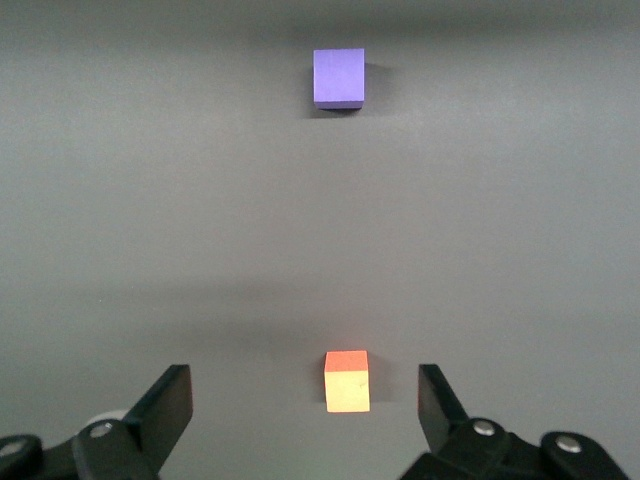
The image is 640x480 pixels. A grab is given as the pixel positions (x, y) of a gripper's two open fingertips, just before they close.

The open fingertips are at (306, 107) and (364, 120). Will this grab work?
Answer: No

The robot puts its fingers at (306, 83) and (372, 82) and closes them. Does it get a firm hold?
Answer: Yes

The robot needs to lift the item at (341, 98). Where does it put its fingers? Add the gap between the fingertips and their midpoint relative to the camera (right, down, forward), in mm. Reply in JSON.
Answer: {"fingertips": [[308, 82], [371, 81]], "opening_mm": 80, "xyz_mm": [22, -204, 492]}

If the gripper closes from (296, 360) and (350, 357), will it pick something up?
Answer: No

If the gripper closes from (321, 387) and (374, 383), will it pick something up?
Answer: Yes

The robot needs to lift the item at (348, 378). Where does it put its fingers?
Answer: [[320, 380], [374, 378]]

